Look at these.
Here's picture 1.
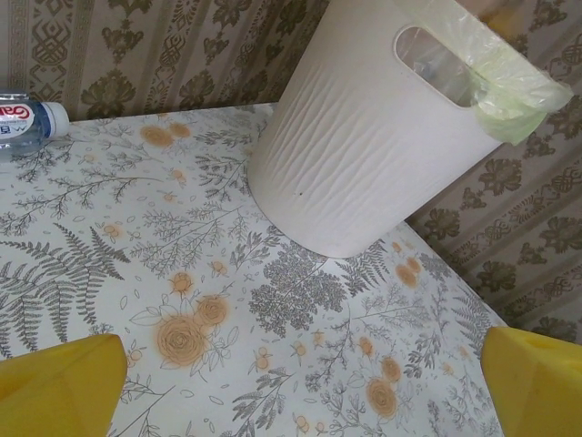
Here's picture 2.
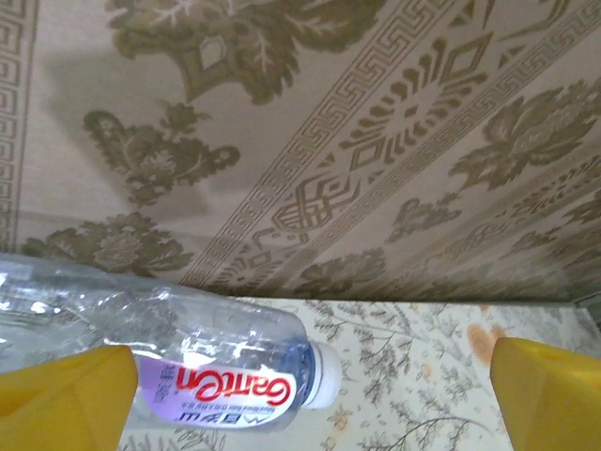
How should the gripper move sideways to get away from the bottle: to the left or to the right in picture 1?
right

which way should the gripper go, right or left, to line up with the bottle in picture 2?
left

